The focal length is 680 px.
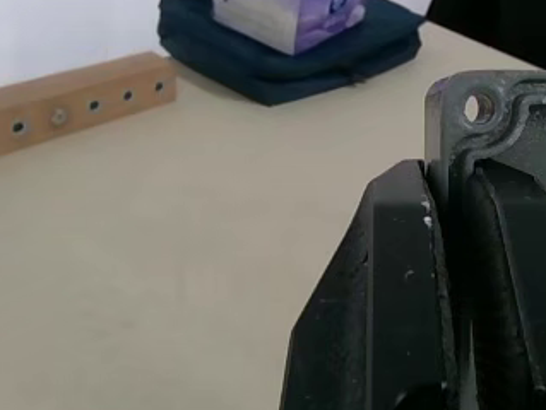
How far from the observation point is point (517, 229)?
0.07 m

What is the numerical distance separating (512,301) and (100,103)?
1.608ft

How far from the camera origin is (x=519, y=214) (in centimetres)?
7.1

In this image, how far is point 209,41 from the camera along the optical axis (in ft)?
1.94

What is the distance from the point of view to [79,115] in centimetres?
51.4

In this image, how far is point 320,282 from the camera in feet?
0.24

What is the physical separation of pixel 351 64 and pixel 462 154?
53.8 cm

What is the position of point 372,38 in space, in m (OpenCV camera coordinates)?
(0.092, -0.157, 0.618)

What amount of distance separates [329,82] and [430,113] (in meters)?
0.52

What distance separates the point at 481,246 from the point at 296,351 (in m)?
0.02

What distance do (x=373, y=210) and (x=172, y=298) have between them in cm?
31.1

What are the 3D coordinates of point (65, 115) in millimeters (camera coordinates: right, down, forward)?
(-147, -66, 508)

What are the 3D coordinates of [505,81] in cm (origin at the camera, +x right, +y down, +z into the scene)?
(3.1, -1.7, 8.7)

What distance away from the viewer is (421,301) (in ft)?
0.21

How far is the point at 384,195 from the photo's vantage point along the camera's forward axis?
80 mm

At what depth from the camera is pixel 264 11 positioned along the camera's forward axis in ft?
1.91

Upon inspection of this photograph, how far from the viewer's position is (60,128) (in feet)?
1.67
